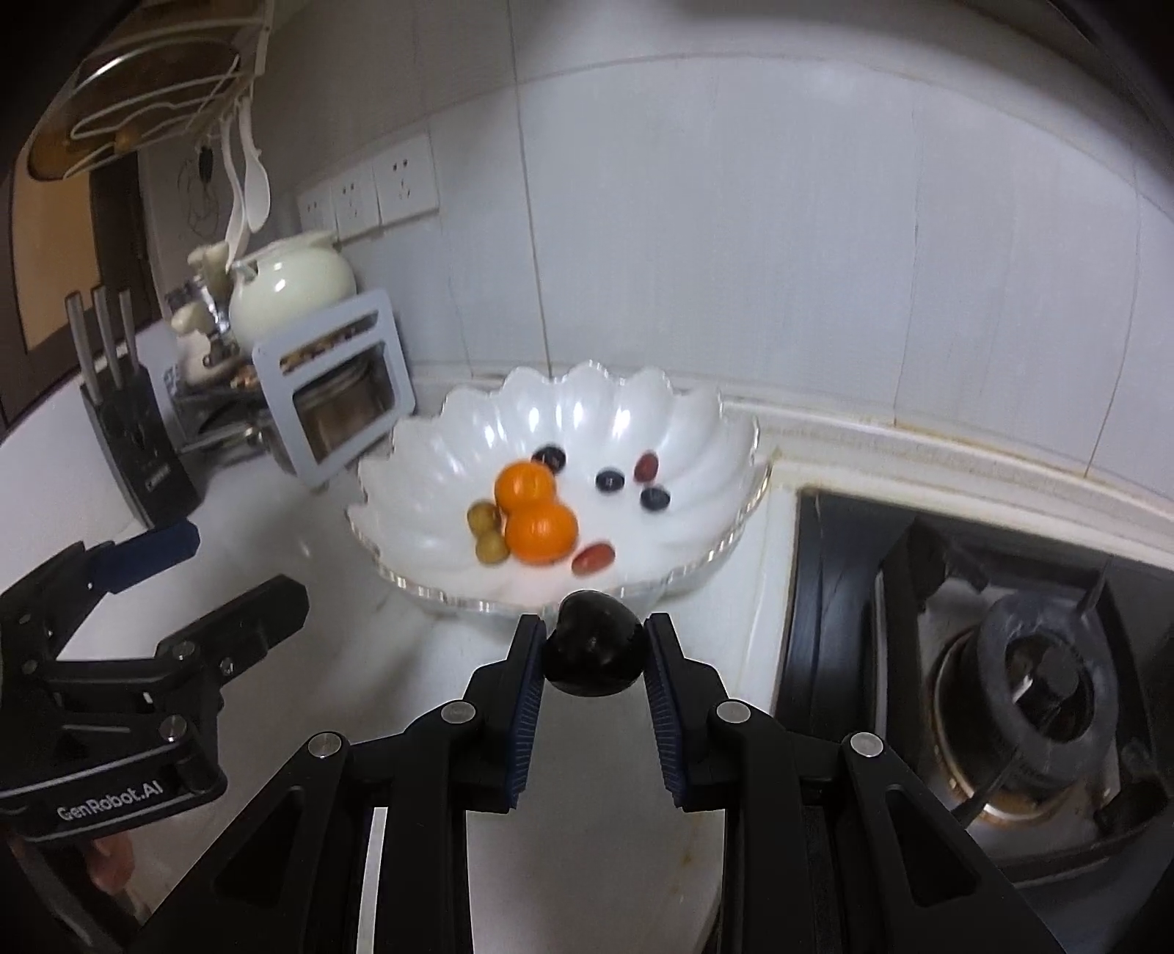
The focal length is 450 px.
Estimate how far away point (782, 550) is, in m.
0.30
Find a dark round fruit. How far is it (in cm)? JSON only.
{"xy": [593, 649], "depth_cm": 10.8}
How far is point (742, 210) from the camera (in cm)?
28.9
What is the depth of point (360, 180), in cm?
37.2
